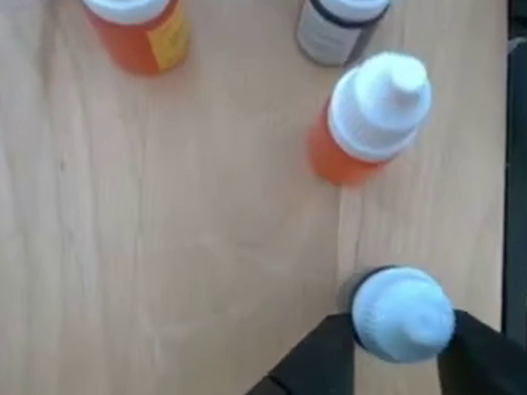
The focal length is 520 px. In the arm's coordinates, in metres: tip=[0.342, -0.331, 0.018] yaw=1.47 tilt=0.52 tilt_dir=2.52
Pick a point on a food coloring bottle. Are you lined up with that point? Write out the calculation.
Food coloring bottle: pixel (399, 313)
Spot straight below the gripper: (391, 324)
Error right in the picture ≈ -0.005 m
Error up in the picture ≈ 0.003 m
Picture right, in the arm's axes = (cos(yaw), sin(yaw)) = (cos(1.47), sin(1.47)) = (0.101, 0.995)
Picture up, in the arm's axes = (-sin(yaw), cos(yaw)) = (-0.995, 0.101)
Move = error right × picture right + error up × picture up = -0.005 × (0.101, 0.995) + 0.003 × (-0.995, 0.101) = (-0.003, -0.005) m
New position = tip + move = (0.342, -0.331) + (-0.003, -0.005) = (0.339, -0.336) m
Length of the move = √((-0.003)² + (-0.005)²) = 0.006 m
Lined up (within 0.02 m)? 0.006 < 0.02, so yes
